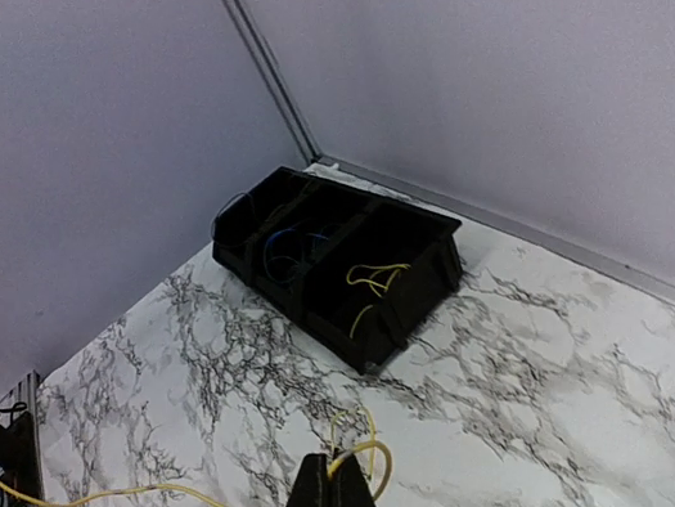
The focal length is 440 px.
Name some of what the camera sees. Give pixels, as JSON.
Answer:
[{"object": "cable", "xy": [203, 497]}]

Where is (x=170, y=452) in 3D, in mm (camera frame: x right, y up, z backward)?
(-197, -237, -465)

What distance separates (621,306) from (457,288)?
185 mm

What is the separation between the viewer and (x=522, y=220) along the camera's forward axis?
532 millimetres

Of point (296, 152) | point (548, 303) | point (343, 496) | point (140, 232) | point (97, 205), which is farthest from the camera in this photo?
point (296, 152)

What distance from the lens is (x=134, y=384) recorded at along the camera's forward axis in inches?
22.90

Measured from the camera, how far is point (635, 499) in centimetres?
25.3

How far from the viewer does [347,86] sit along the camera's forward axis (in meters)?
0.652

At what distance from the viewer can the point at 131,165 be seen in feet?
2.367

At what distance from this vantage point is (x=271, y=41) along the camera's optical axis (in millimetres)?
734

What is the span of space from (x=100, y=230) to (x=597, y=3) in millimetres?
799

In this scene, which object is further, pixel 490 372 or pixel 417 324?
pixel 417 324

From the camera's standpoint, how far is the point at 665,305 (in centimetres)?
35.6

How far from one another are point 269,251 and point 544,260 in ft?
1.140

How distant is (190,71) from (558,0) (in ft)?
2.069

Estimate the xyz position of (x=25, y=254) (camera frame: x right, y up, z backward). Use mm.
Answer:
(-556, -3, -655)

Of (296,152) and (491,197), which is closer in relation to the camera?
(491,197)

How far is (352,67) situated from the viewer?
60.8 centimetres
